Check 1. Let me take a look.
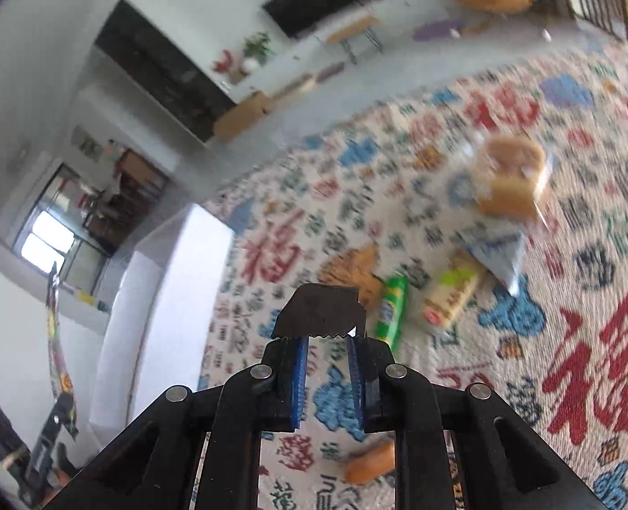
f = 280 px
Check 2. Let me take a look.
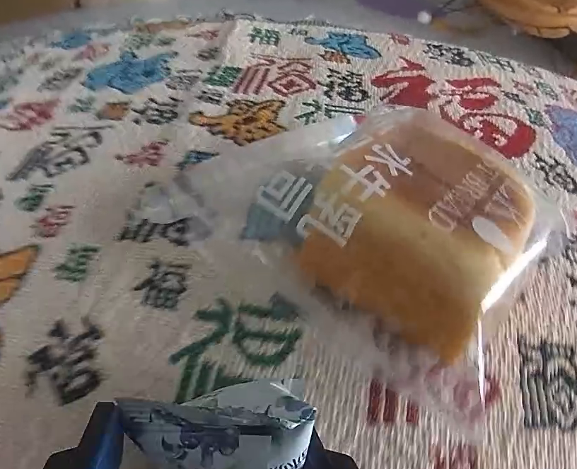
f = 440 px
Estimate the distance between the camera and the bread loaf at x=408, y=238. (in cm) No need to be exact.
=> 11 cm
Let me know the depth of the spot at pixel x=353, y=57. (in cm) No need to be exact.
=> 31 cm
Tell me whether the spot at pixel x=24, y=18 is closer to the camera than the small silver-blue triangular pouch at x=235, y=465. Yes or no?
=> no
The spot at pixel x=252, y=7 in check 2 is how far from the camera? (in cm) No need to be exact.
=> 194 cm
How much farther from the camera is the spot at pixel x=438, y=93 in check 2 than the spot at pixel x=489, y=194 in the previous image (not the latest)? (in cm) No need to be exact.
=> 8 cm
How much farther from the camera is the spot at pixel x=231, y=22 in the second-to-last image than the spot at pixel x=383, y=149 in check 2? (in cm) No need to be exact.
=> 185 cm
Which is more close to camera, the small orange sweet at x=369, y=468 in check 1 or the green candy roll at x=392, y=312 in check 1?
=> the small orange sweet
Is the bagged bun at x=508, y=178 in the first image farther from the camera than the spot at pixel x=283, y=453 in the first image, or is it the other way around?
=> the spot at pixel x=283, y=453 in the first image
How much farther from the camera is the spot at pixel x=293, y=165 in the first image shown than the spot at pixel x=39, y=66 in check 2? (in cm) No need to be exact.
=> 20 cm
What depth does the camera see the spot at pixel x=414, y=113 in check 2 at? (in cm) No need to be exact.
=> 16 cm
